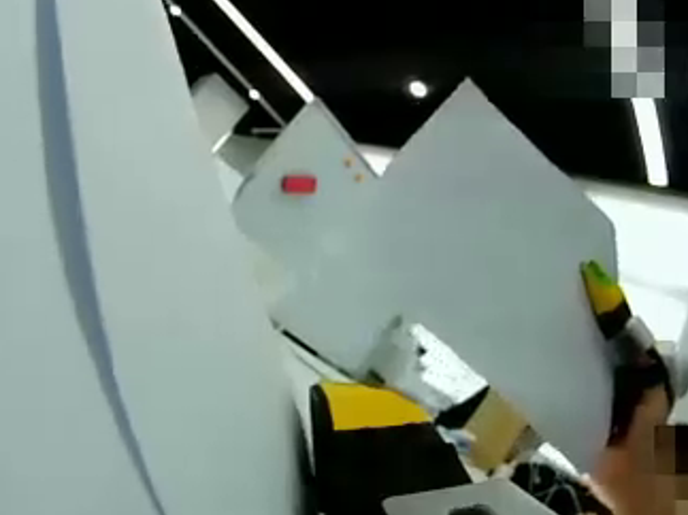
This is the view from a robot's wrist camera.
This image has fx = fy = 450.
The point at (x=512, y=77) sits 2.826 metres from the camera.
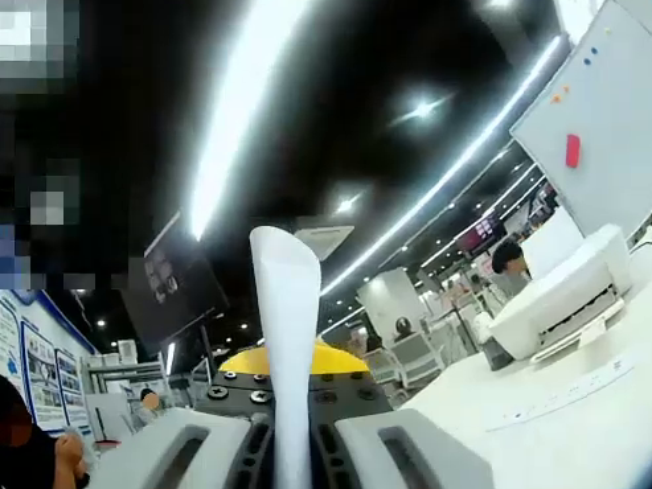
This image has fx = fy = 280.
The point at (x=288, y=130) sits 2.266 metres from the camera.
